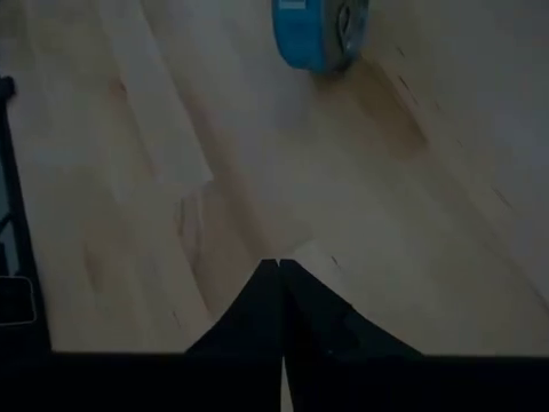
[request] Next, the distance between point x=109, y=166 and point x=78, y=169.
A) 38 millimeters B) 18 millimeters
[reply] A)
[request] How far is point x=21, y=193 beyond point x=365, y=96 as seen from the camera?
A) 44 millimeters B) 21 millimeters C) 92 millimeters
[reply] C)
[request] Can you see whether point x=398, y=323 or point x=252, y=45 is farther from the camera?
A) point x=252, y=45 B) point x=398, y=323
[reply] A)
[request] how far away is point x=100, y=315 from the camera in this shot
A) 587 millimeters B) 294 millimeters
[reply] B)
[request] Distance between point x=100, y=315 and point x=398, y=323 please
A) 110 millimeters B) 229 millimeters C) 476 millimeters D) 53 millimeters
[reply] B)
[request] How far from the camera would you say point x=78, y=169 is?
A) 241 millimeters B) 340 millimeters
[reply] B)
